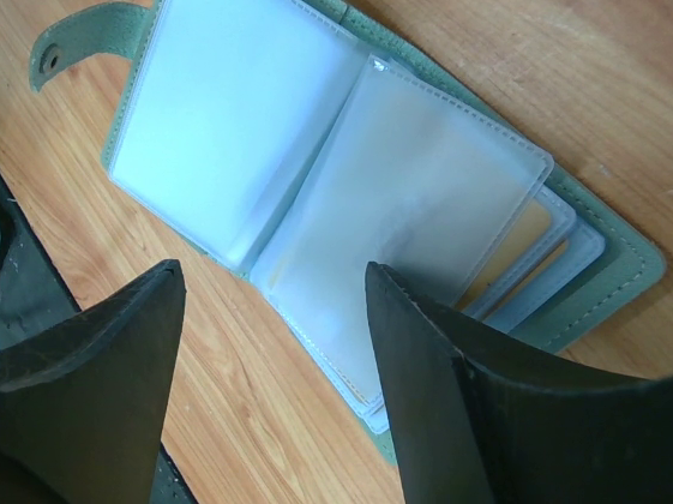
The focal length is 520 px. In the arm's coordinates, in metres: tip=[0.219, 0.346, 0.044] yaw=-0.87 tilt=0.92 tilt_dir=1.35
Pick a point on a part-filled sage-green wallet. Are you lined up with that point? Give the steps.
Part-filled sage-green wallet: pixel (306, 191)
Spot straight below the gripper: (296, 262)
Offset right in the image ≈ 0.005 m
Offset up in the image ≈ 0.023 m
Image right, in the arm's axes = (cos(yaw), sin(yaw)) = (cos(-0.87), sin(-0.87)) = (0.645, -0.764)
Image up, in the arm's axes = (-sin(yaw), cos(yaw)) = (0.764, 0.645)
Move = offset right × image right + offset up × image up = 0.005 × (0.645, -0.764) + 0.023 × (0.764, 0.645) = (0.021, 0.011) m
New position = tip + move = (0.219, 0.346) + (0.021, 0.011) = (0.240, 0.357) m
Length of the move = √(0.021² + 0.011²) = 0.024 m
Lined up (within 0.02 m)? 0.024 ≥ 0.02, so no
